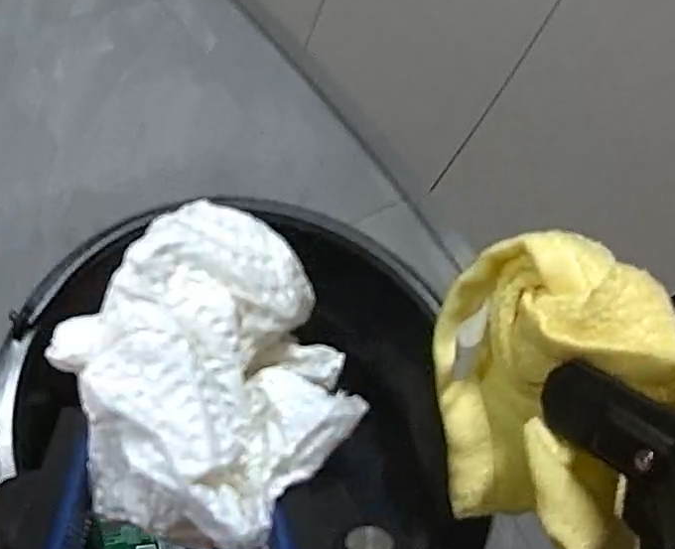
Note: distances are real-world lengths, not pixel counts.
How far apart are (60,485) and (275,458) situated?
0.034m

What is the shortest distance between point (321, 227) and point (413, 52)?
0.884 meters

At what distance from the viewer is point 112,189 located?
1.068m

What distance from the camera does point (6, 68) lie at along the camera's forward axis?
111.9 cm

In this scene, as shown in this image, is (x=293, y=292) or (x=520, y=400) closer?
(x=293, y=292)

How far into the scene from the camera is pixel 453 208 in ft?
3.953

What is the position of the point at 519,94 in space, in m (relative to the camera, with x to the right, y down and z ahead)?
(0.320, -0.292, 0.963)

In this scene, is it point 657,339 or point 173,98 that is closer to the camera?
point 657,339

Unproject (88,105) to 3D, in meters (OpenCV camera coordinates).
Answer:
(-0.502, -0.356, 1.146)

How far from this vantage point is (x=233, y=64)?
1.351m

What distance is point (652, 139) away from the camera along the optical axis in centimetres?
80.3

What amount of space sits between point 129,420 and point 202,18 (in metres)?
1.503

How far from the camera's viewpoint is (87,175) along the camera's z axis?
106.1 cm

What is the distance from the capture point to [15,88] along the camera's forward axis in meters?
1.101

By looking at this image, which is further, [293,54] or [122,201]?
[293,54]

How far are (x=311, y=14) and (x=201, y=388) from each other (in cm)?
131.6

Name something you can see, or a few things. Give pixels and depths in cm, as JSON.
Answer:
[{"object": "crumpled white paper towel", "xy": [205, 373], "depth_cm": 9.1}, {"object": "open black trash bin", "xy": [394, 284], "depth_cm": 32.6}]

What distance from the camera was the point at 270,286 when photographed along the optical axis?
103 mm
